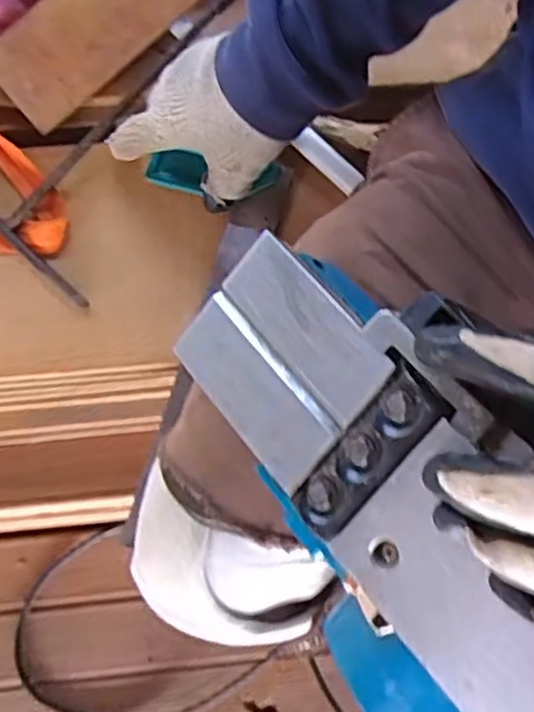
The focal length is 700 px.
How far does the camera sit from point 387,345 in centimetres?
28.8

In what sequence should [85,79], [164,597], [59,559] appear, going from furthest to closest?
[59,559]
[85,79]
[164,597]

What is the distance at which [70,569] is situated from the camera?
83.2cm

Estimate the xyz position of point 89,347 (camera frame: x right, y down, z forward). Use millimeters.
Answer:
(-127, -12, 572)

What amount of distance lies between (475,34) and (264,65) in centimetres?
21.9

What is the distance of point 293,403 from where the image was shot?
31.8 centimetres

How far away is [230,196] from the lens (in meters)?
0.534

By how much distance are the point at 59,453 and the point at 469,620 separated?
1.768 feet

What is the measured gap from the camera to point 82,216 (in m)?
0.588

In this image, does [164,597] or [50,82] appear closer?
[164,597]

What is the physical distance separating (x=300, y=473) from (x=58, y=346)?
12.38 inches

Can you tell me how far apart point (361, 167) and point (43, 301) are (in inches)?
10.47

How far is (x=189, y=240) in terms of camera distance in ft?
1.881

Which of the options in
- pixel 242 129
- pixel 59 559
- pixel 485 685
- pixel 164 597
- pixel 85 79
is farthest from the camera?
pixel 59 559

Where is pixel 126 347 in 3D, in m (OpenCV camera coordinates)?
(-0.100, -0.011, 0.568)

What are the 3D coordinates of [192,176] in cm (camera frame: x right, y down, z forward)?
(-5.6, -14.9, 57.7)

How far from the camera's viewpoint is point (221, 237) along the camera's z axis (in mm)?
561

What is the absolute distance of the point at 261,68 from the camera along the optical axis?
0.446 metres

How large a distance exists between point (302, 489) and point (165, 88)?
32.0 cm

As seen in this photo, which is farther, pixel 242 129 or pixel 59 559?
pixel 59 559

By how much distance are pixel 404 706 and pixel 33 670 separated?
62.3 centimetres

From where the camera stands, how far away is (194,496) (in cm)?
39.0

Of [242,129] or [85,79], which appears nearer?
[242,129]
